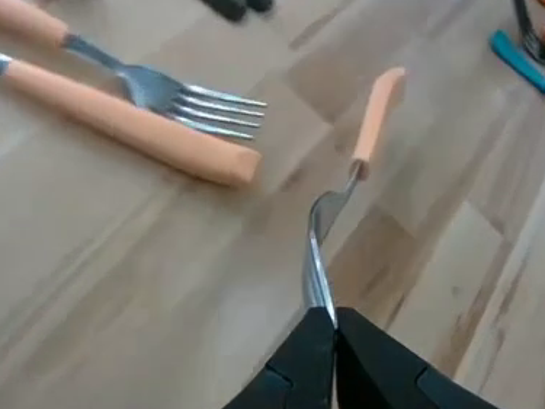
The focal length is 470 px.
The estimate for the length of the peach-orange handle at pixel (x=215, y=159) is 10.9cm.
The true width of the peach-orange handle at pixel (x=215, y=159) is 1.6cm.
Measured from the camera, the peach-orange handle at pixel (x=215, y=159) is 20.8cm away.
